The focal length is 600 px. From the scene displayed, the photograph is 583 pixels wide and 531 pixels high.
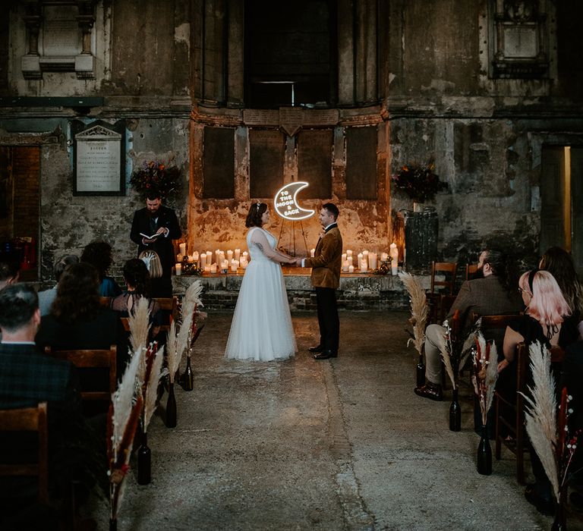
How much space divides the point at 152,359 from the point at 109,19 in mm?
9006

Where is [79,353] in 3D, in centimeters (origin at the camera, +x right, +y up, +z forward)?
(-109, -45, 309)

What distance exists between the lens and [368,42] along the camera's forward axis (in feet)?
38.0

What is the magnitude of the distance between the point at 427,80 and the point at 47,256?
24.6 ft

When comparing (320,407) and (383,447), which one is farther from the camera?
(320,407)

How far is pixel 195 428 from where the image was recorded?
170 inches

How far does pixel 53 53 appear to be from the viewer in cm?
1076

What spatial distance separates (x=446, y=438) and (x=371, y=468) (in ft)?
2.57

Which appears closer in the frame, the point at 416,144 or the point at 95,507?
the point at 95,507

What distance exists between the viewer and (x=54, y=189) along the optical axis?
1073cm

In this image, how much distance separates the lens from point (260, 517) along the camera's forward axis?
3023 millimetres

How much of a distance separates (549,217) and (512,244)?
1.07m

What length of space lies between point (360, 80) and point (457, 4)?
85.2 inches

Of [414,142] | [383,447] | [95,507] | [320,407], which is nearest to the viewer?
[95,507]

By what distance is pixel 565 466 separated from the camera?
2773mm

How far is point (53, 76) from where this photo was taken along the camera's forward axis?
1082cm

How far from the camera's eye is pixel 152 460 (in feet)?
12.2

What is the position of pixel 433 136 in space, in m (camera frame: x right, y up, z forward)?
(2.53, 2.30, 10.67)

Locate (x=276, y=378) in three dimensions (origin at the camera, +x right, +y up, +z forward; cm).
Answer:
(-14, -107, 565)

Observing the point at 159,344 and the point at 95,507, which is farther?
the point at 159,344

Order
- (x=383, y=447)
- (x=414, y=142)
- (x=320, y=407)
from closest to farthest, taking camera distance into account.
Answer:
(x=383, y=447) < (x=320, y=407) < (x=414, y=142)

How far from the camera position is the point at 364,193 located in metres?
11.5

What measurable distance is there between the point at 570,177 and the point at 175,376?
29.0 feet
